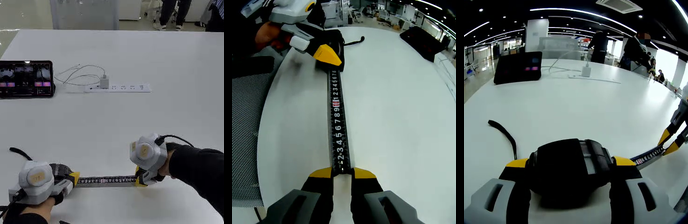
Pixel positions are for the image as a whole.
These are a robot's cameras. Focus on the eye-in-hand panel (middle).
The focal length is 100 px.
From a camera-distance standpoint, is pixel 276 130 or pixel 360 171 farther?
pixel 276 130

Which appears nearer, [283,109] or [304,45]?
[304,45]

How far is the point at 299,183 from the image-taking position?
108 millimetres

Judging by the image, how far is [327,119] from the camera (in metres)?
0.153

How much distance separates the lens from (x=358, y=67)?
207 millimetres

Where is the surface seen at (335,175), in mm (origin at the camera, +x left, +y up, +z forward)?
(9, -72, 96)

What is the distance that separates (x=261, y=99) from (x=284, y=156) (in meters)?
0.171

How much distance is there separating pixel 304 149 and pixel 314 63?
0.199m

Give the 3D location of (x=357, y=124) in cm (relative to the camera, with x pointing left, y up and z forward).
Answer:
(-2.1, -1.9, 14.9)

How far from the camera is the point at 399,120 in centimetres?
15.0

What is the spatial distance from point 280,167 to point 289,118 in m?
0.088

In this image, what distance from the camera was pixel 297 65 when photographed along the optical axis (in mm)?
225

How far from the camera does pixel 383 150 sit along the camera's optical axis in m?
0.130

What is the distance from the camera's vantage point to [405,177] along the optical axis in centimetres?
10.8

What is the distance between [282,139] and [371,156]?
5.72 inches

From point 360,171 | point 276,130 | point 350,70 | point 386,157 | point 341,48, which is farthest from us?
point 350,70

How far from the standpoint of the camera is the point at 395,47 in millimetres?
272
